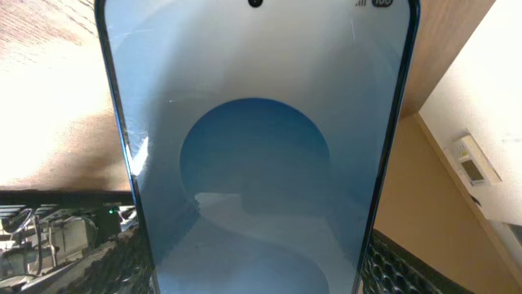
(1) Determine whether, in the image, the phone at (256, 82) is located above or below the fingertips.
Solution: Above
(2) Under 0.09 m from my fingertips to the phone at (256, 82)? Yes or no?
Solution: Yes
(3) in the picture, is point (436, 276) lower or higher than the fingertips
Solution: Lower
